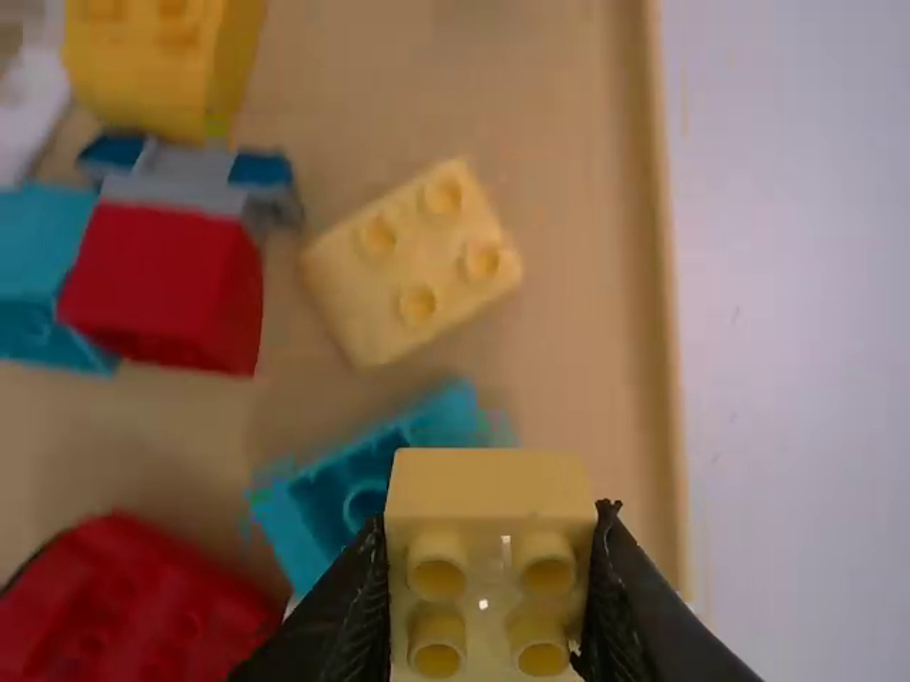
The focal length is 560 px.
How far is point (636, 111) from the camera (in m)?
0.142
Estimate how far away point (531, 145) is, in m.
0.143
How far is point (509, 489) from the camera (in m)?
0.090
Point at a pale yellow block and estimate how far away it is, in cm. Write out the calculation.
Location: (400, 273)
Edges: (324, 314), (495, 218)
Size in pixels = sqrt((495 - 324)^2 + (314 - 218)^2) = 196 px
Real size ≈ 4.6 cm
Depth = focal length * real size / size in pixels = 560 * 4.6 / 196 = 13.1 cm
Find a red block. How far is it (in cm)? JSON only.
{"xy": [162, 287], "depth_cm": 11.6}
